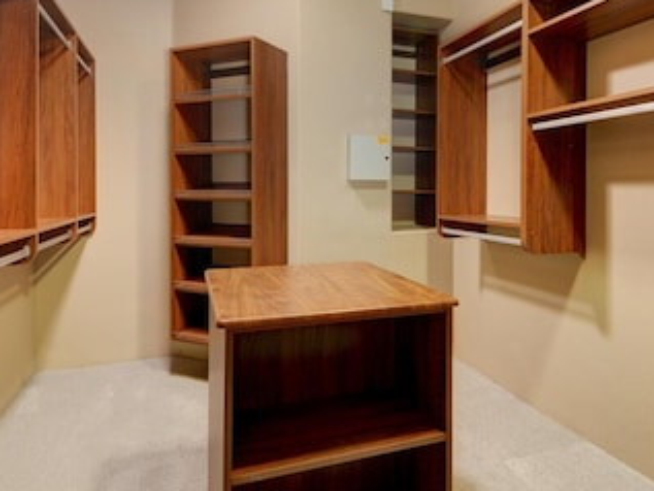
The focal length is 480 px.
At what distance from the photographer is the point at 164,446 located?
2336mm

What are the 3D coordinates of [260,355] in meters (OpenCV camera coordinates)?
(-0.19, 0.33, 1.53)

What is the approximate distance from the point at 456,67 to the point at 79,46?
2169mm

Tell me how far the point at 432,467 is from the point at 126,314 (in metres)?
2.55

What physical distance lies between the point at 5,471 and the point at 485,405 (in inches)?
87.3

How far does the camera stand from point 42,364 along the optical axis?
3299mm

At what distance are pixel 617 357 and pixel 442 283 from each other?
4.69 feet

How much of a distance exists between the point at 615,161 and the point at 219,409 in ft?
6.06

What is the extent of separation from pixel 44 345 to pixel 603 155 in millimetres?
3425

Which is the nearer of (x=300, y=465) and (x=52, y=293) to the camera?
(x=300, y=465)

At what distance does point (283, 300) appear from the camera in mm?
1355

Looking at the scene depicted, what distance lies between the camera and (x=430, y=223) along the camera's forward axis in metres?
3.75

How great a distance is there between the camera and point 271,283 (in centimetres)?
159

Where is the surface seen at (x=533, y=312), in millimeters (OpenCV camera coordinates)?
(1118, 348, 2556)

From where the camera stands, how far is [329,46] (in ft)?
9.66

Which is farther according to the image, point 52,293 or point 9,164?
point 52,293

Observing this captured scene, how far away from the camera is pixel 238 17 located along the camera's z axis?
3034mm

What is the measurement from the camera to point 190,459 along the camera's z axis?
2.23 meters

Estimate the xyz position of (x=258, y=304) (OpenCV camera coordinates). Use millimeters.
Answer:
(-173, 148, 1313)

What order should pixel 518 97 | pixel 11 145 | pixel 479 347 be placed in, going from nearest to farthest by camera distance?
pixel 11 145, pixel 518 97, pixel 479 347

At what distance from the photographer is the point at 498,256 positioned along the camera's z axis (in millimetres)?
2821

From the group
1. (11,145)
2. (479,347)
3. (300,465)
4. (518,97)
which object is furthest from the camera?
(479,347)

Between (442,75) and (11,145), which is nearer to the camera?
(11,145)
